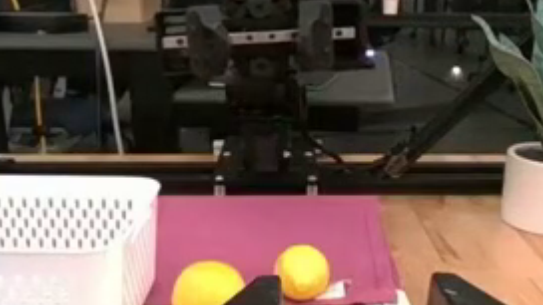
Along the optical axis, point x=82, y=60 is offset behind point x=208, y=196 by 32.9 cm.
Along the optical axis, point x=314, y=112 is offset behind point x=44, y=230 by 47.8 cm.
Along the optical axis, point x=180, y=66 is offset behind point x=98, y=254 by 20.1 cm.
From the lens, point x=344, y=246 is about 59.1 cm away.
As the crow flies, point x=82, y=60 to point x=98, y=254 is 74.6 cm.
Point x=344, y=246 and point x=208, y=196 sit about 21.4 cm from each other.
